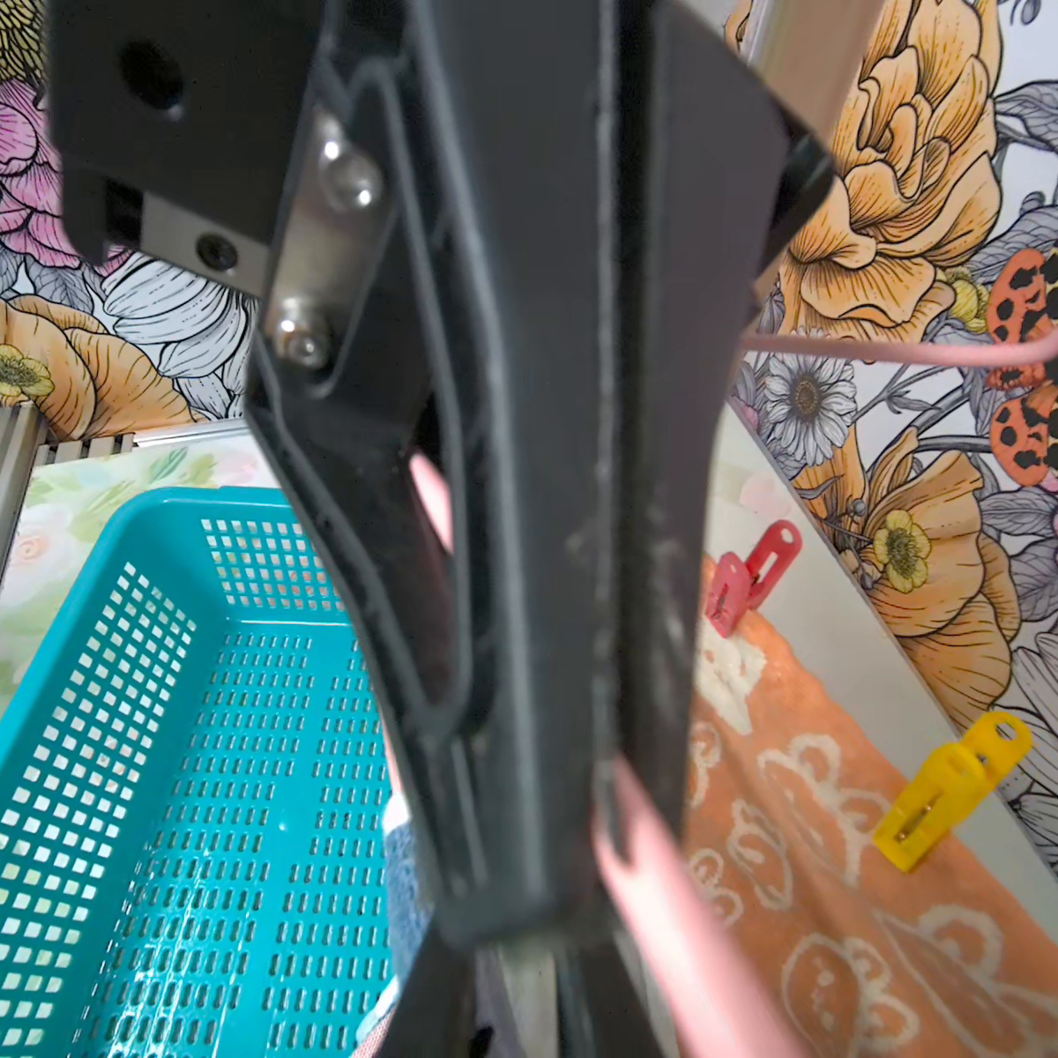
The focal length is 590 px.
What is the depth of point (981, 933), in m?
0.164
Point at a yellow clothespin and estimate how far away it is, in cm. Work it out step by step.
Position in the image: (962, 773)
Edge pixels: (884, 854), (1016, 716)
Size in the image = √((1016 − 884)² + (854 − 716)²) = 191 px
True size ≈ 5.5 cm
Distance from the camera = focal length × true size ÷ size in the image = 590 × 5.5 ÷ 191 = 17.0 cm
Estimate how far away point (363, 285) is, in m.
0.073
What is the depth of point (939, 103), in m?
0.395
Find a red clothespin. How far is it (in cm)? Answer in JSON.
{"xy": [738, 589], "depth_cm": 21.1}
